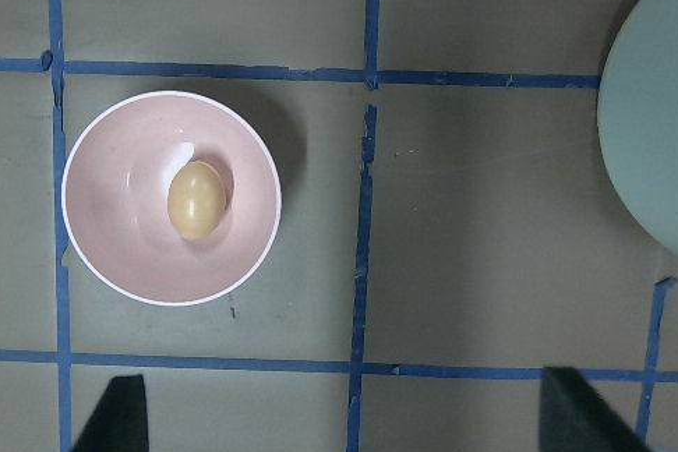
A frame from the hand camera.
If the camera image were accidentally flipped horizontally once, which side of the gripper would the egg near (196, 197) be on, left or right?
right
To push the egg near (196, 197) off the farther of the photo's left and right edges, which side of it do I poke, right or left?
left
